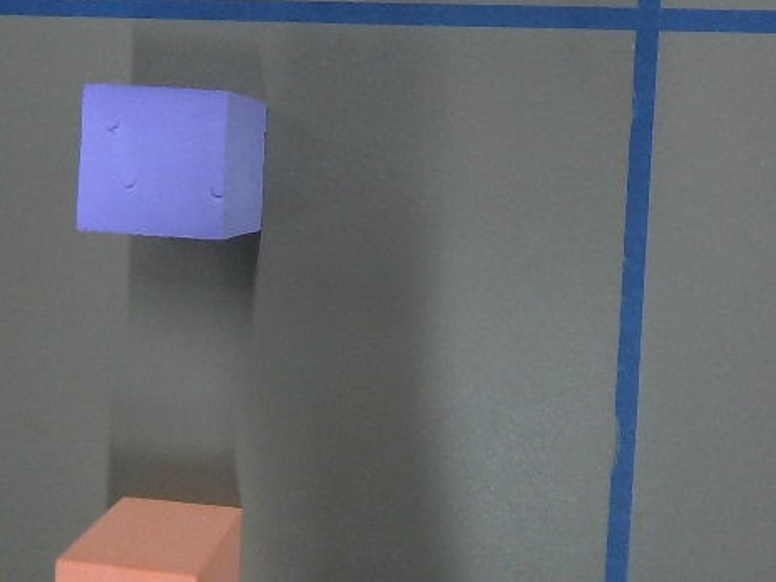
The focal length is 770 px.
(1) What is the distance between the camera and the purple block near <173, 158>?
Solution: 12 inches.
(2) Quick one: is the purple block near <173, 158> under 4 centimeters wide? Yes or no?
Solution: No.
